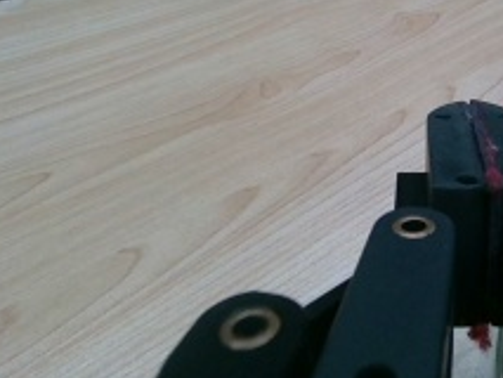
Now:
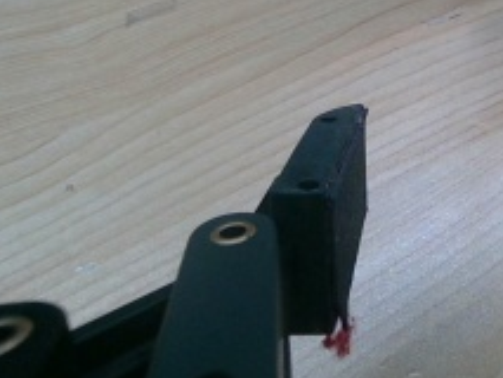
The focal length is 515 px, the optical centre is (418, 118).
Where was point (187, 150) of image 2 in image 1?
out of view
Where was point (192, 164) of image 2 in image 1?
out of view
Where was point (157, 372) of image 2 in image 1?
on the gripper
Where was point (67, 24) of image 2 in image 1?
out of view
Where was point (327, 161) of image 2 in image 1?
on the gripper
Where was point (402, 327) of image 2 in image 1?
out of view
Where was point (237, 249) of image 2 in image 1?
on the gripper
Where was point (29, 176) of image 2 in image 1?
out of view
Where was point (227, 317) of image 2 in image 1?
on the gripper
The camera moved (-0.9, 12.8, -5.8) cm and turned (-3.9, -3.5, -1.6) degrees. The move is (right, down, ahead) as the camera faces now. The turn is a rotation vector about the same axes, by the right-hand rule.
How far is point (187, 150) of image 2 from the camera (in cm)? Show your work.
Same point in image 1: out of view, so can't triangulate
Depth: about 16.8 cm
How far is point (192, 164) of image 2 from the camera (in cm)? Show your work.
Same point in image 1: out of view, so can't triangulate
Depth: about 16.5 cm
